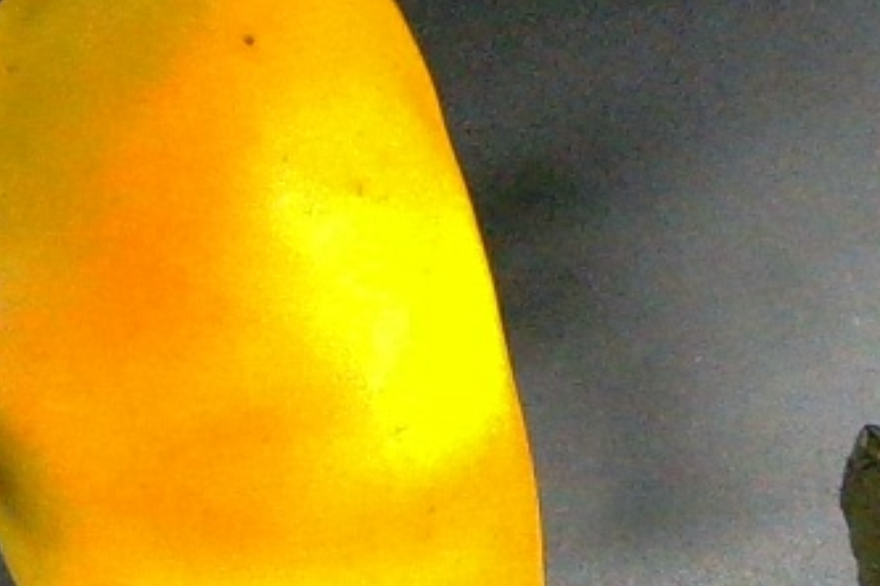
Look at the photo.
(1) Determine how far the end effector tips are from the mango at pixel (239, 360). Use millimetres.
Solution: 19
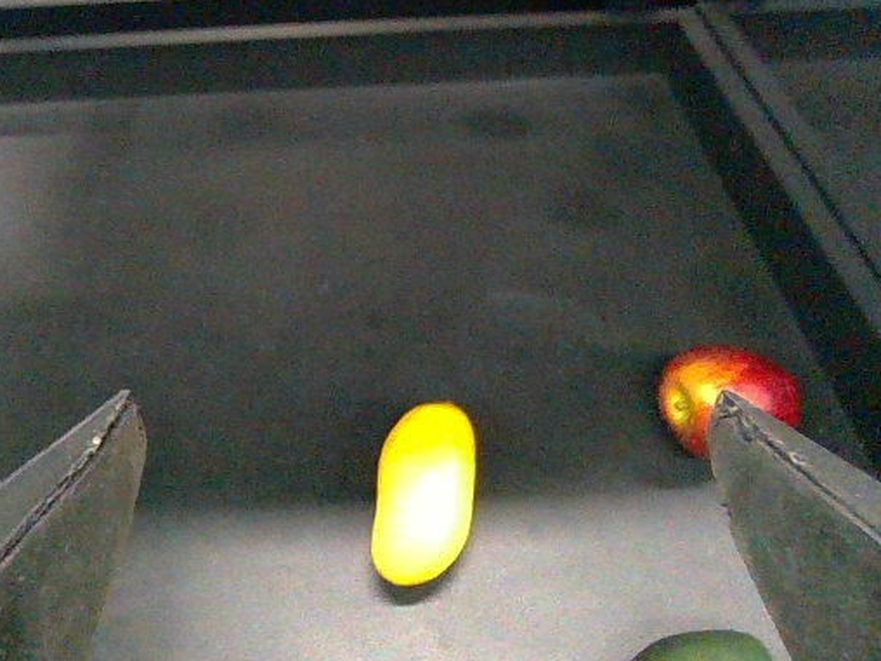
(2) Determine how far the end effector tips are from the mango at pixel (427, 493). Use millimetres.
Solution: 350
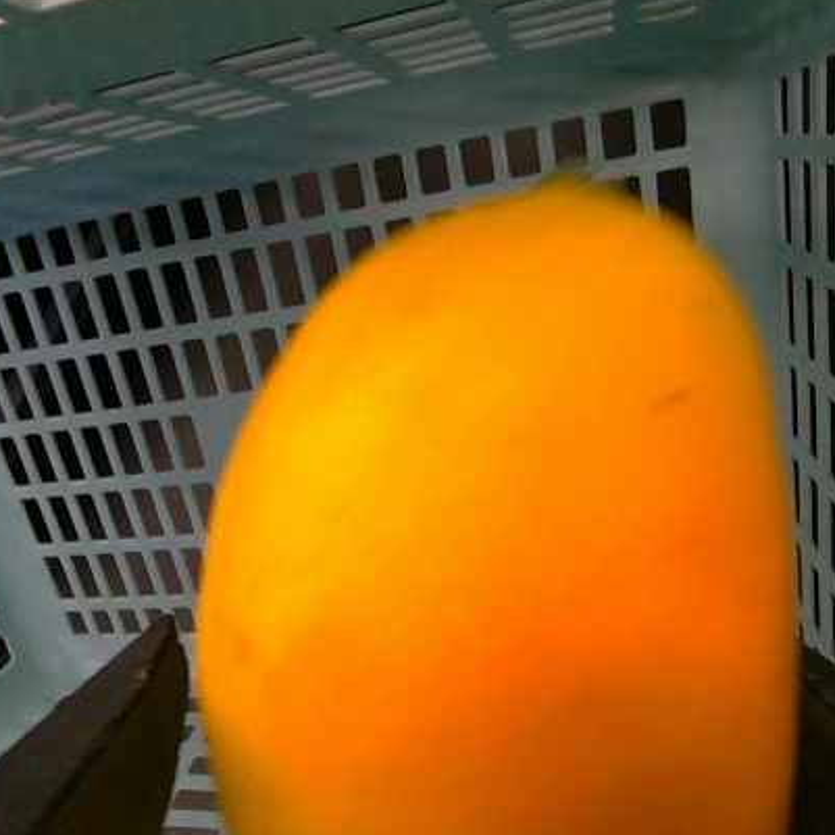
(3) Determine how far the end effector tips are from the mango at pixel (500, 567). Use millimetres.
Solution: 33
